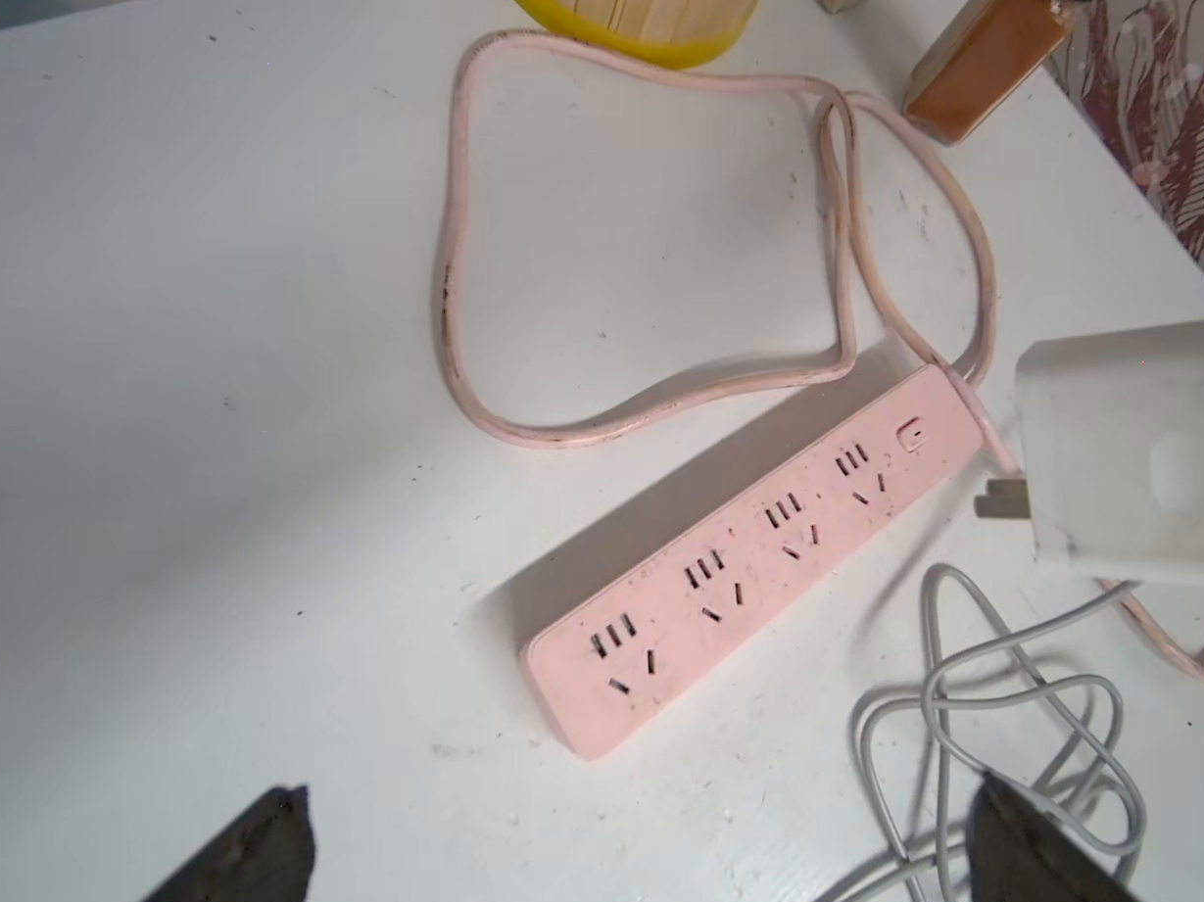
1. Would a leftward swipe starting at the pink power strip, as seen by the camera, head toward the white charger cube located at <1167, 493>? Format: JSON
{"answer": "no"}
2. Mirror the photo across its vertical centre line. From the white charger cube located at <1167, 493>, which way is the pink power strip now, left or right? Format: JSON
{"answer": "right"}
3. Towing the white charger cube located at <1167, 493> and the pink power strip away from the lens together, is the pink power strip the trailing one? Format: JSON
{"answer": "no"}
